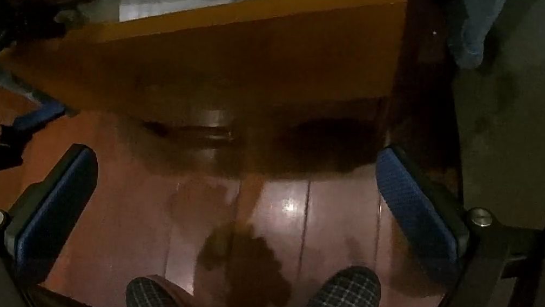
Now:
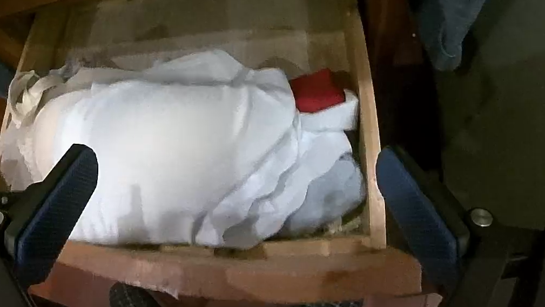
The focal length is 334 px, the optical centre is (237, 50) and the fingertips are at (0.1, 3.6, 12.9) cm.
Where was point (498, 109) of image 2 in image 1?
[520, 107]
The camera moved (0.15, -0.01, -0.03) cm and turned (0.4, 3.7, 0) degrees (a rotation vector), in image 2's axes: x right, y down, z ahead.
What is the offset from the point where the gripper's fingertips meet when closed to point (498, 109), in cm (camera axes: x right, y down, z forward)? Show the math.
Match in image 1: (520, 107)
Lens distortion: too large to triangulate
Estimated depth ≈ 21.4 cm
Right of the camera ≈ 22.0 cm
Down from the camera ≈ 5.0 cm
Offset = (right, down, depth) − fingertips = (22.0, 5.0, 21.4) − (0.1, 3.6, 12.9) = (21.9, 1.4, 8.5) cm
Would the fingertips close on that exact spot? no
